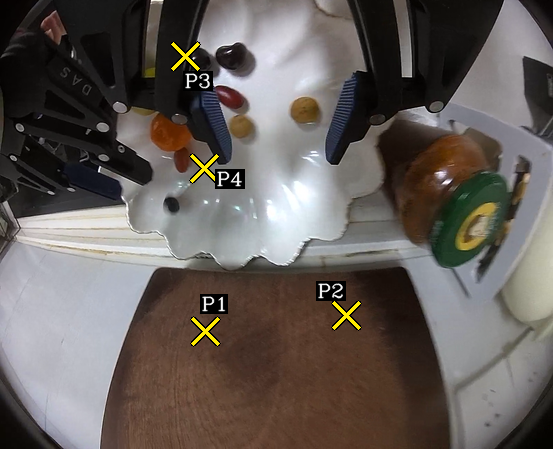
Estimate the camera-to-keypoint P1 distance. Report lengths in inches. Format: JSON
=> {"value_in": 5.7}
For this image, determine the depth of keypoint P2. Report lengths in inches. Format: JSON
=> {"value_in": 6.0}
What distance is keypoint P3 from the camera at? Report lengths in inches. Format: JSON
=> {"value_in": 1.8}
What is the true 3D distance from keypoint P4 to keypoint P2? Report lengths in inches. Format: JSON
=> {"value_in": 8.2}
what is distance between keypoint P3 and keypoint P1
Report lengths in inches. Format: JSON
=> {"value_in": 6.9}
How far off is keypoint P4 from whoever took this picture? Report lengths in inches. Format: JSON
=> {"value_in": 9.0}
